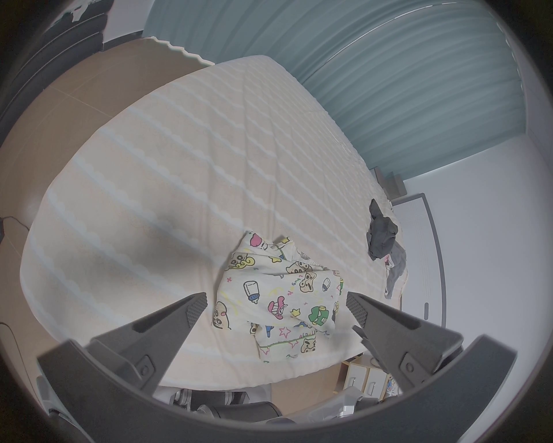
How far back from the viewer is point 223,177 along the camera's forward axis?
29.1cm

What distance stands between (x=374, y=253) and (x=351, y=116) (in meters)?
1.25

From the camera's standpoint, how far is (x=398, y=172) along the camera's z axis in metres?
1.57

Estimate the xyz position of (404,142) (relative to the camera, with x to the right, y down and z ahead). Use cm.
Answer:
(135.7, -83.0, 115.6)

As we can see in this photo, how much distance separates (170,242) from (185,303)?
0.18 m

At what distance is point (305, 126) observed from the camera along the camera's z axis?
2.031 feet

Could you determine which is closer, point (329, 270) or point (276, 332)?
point (276, 332)

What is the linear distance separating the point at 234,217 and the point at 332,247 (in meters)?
0.35

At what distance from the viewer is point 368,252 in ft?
2.28

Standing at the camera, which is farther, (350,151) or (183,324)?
(350,151)

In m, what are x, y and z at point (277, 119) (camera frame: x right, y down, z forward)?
(0.005, -0.374, 0.484)

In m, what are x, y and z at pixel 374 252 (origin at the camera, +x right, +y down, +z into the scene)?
(0.502, 0.158, 0.672)

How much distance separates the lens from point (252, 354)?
0.23 metres

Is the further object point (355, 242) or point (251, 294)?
point (355, 242)

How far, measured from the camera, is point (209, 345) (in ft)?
0.62

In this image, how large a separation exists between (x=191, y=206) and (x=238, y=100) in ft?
1.25

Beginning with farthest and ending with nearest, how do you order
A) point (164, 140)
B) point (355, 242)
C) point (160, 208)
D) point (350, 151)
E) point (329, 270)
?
point (350, 151)
point (355, 242)
point (329, 270)
point (164, 140)
point (160, 208)

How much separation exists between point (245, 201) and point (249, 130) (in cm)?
22.1

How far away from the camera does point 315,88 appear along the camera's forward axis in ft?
3.24

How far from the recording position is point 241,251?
0.25m

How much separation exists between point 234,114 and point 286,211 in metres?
0.31

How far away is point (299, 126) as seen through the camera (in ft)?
1.89

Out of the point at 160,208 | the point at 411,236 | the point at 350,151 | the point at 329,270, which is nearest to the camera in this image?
the point at 160,208
